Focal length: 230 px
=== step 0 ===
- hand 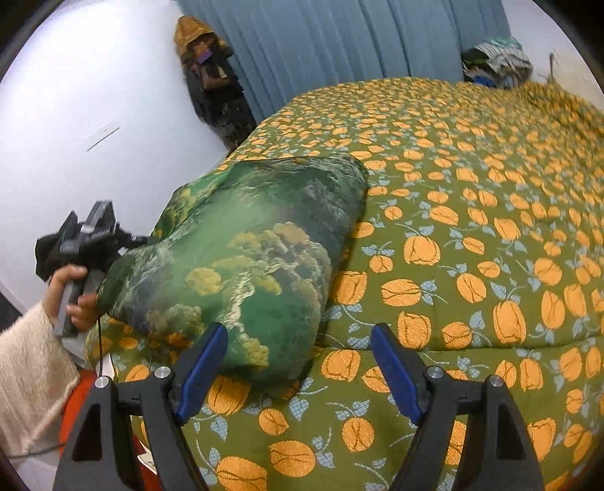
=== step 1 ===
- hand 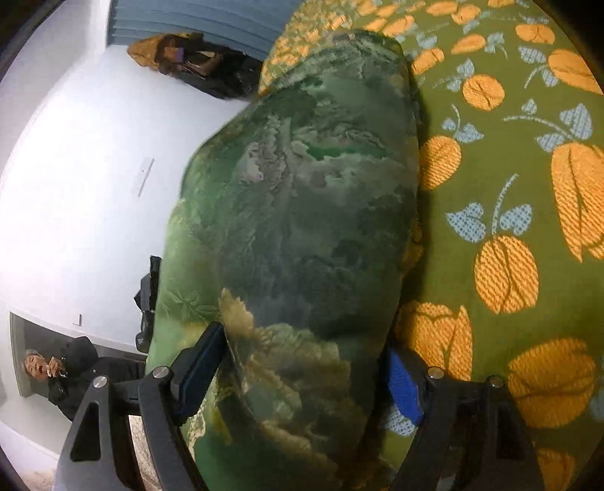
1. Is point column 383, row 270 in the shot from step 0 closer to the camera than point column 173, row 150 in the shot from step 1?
yes
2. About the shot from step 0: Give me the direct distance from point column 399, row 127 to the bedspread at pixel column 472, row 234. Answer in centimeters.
36.2
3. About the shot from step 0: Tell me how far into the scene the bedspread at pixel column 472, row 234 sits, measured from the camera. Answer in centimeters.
23.6
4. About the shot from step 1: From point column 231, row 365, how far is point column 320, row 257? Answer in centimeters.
6.5
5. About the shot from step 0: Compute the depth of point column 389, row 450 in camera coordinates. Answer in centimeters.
13.6
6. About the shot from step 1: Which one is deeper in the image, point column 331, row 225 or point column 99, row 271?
point column 99, row 271
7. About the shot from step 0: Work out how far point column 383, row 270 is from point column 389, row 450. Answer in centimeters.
19.4
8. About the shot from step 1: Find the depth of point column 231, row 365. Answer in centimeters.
9.9
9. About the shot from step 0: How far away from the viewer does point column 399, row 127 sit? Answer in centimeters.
45.4
